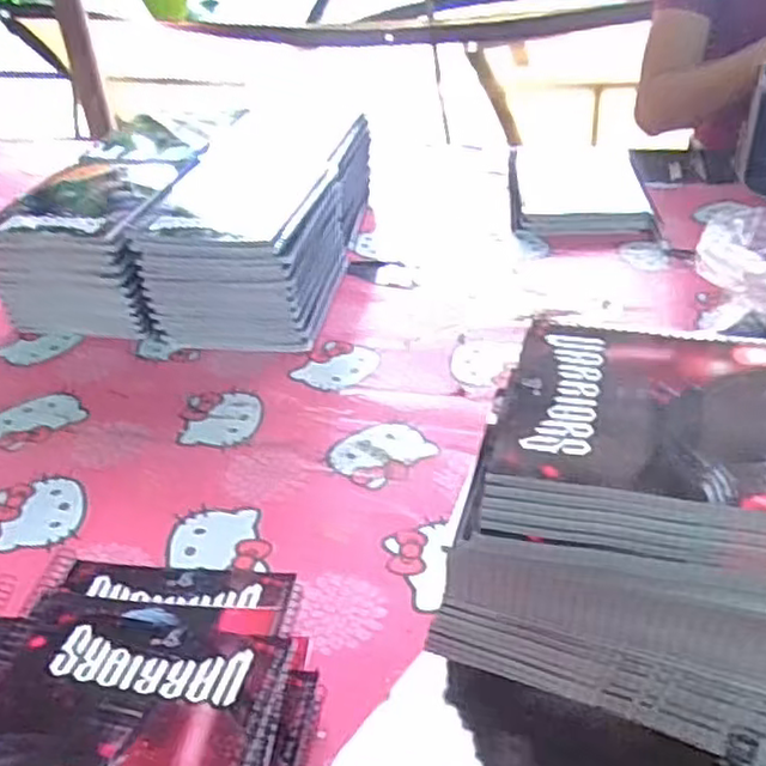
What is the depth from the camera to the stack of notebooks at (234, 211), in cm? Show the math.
Edge pixels: (255, 108), (255, 352)
Real span across the view ~ 27.9 cm
Span in the image = 352 - 108 = 244 px
Focal length ~ 800 px
Distance = focal length * real span / span in the image = 800 * 27.9 / 244 = 91.5 cm
